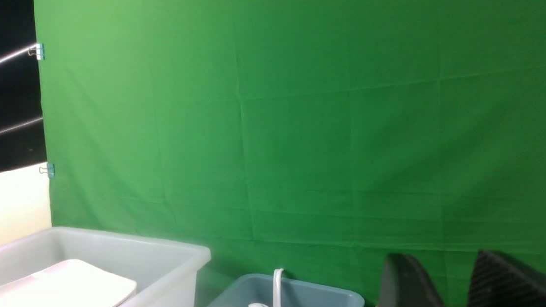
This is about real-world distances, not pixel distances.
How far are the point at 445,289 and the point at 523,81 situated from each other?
31.8 centimetres

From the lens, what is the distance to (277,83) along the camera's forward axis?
0.73 m

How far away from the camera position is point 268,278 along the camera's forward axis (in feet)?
2.58

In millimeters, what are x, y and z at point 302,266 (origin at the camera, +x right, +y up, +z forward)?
(51, -196, 765)

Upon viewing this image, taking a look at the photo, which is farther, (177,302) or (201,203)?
(201,203)

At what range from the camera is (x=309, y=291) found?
29.62 inches

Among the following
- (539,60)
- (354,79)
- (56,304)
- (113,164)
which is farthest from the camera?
(113,164)

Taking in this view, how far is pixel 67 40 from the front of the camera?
2.996ft

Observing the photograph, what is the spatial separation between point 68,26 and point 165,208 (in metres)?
0.41

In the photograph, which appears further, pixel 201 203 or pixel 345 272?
pixel 201 203

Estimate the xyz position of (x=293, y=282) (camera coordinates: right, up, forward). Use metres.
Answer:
(0.035, -0.223, 0.766)

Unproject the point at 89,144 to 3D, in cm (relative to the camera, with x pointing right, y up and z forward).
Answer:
(-37.7, 1.8, 93.3)

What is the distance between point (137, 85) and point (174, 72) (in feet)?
0.30

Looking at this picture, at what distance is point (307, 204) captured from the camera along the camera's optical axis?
74.1 cm

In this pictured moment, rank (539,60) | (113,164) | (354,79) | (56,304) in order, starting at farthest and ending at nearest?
(113,164) → (56,304) → (354,79) → (539,60)

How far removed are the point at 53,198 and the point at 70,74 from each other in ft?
0.93

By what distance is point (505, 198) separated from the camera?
0.61 meters

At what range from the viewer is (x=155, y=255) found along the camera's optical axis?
0.83 metres

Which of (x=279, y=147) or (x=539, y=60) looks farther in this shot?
(x=279, y=147)

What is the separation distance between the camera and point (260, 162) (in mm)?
766

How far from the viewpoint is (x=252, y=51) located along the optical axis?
2.429 ft

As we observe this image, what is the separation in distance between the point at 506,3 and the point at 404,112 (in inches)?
7.30

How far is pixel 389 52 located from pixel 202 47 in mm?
319
